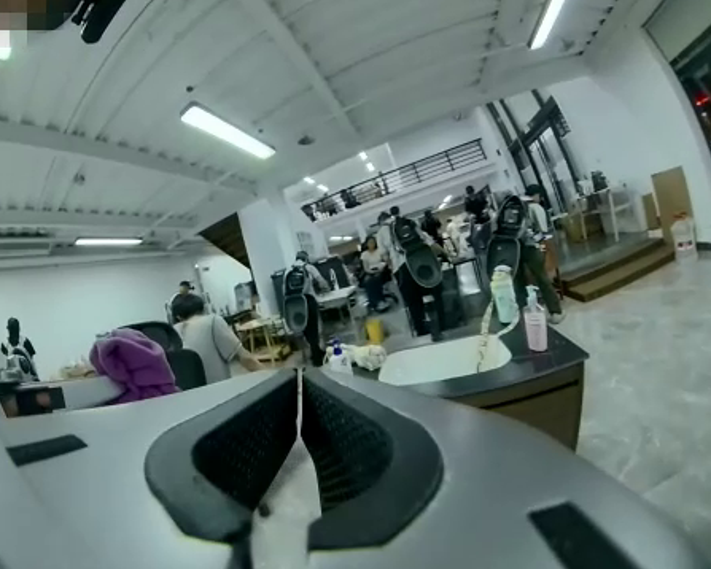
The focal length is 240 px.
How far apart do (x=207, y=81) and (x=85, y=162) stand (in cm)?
163.1

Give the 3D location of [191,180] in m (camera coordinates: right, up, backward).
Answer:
(-2.002, 1.279, -2.339)

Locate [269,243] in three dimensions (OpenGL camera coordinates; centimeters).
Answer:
(-145.8, 68.4, -388.1)

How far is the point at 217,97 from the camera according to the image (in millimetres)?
1479

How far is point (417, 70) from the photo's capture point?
2.06m

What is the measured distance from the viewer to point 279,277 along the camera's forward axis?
392.1cm

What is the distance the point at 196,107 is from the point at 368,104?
2.03 metres

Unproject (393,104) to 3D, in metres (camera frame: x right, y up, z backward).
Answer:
(0.593, 2.252, -2.605)

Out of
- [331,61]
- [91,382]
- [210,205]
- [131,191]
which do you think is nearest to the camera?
[91,382]

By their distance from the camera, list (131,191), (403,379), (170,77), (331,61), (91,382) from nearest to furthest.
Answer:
1. (91,382)
2. (403,379)
3. (170,77)
4. (331,61)
5. (131,191)

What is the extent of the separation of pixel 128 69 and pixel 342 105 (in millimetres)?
2185

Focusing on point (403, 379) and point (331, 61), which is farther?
point (331, 61)

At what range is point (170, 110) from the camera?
1.35 meters

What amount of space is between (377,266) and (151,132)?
359.8 cm

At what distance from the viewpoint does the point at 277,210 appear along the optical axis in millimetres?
3525

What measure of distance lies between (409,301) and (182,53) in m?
3.08

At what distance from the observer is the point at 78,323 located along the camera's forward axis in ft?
7.63

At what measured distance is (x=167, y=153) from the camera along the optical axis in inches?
73.35

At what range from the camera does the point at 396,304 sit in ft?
12.65

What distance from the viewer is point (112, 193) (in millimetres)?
1947

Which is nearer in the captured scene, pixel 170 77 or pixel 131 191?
pixel 170 77

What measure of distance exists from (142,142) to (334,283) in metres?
3.05

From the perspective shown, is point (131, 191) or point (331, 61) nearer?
point (331, 61)
